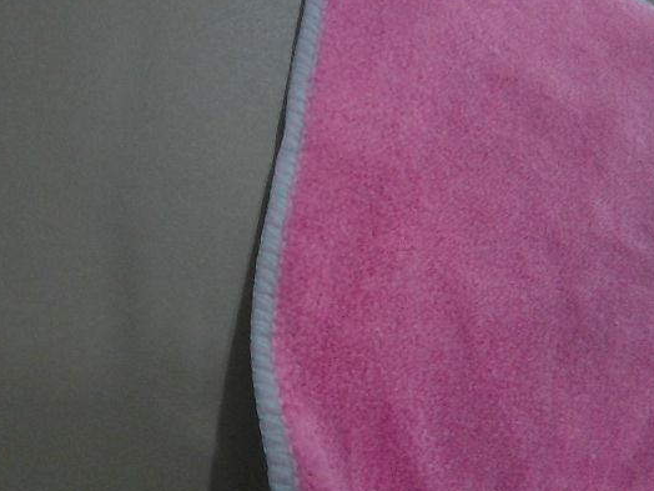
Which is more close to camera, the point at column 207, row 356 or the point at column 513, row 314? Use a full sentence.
Checking the point at column 207, row 356 against the point at column 513, row 314, the one with less depth is the point at column 207, row 356.
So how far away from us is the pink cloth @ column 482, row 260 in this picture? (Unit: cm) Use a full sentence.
The range from the camera to the pink cloth @ column 482, row 260 is 20.7 cm.
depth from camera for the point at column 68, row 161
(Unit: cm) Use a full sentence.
The distance between the lens and the point at column 68, row 161 is 15.5 cm.
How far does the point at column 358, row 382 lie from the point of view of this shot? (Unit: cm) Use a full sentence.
Measured from the camera, the point at column 358, row 382 is 18.2 cm away.
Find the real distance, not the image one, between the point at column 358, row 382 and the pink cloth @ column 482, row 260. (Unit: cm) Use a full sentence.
As the crow flies, the point at column 358, row 382 to the pink cloth @ column 482, row 260 is 6.4 cm.
